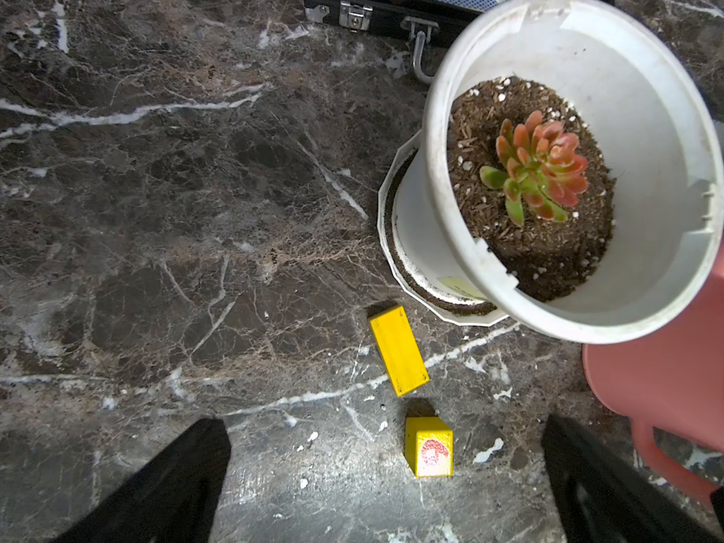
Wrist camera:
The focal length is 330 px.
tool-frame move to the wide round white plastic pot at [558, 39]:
right by 99 mm, up by 100 mm and forward by 154 mm
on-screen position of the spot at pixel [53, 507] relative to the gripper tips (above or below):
below
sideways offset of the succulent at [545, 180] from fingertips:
right by 92 mm
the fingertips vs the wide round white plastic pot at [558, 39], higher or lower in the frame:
lower
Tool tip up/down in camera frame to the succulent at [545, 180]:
up
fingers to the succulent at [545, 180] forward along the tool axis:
122 mm
